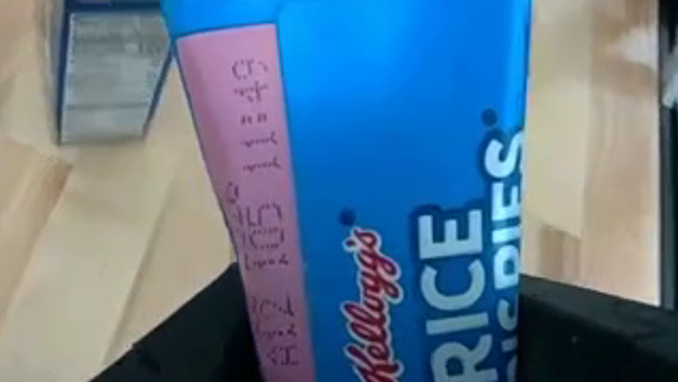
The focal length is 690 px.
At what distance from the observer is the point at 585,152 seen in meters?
0.430

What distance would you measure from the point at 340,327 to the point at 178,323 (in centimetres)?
1.9

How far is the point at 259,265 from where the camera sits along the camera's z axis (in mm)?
81

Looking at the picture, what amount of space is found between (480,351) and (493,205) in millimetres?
17

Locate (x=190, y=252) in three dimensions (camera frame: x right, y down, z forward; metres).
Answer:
(-0.068, 0.028, 0.311)

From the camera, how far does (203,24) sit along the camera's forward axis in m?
0.072

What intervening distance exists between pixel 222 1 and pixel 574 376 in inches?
2.03

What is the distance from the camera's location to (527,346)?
7.9 centimetres

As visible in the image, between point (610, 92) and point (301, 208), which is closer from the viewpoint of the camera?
point (301, 208)

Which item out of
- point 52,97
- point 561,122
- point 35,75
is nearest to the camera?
point 52,97

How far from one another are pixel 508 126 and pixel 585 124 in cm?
38.9

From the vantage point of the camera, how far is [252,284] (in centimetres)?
8.2

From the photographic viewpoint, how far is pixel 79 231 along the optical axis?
0.969 ft

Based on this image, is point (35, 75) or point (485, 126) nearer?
point (485, 126)

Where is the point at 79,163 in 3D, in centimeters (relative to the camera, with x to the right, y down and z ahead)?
(-11.9, -1.3, 30.6)

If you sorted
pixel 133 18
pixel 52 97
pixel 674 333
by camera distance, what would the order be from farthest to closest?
pixel 52 97, pixel 133 18, pixel 674 333

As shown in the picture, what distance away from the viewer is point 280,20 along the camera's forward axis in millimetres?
72

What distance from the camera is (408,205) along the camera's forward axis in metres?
0.078

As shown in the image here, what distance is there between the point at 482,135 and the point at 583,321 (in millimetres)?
22

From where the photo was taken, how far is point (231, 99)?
0.074 m

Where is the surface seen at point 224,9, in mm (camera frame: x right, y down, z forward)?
(-12, -19, 72)

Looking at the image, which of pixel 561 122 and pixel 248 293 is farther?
pixel 561 122
